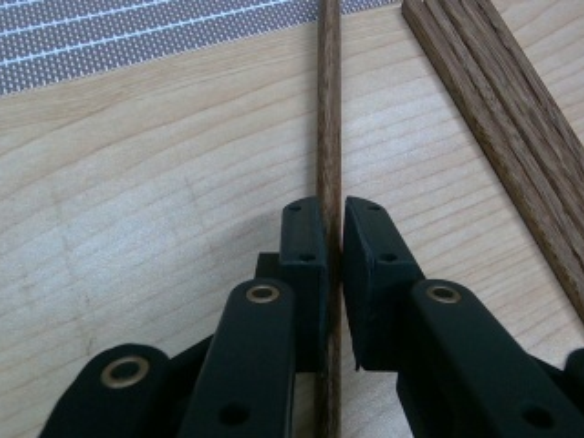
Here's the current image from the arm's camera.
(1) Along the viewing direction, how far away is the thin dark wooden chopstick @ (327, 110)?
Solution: Looks like 0.125m.
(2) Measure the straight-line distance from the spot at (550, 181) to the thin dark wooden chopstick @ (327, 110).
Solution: Around 0.078m, point to point.
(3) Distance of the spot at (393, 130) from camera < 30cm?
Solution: yes
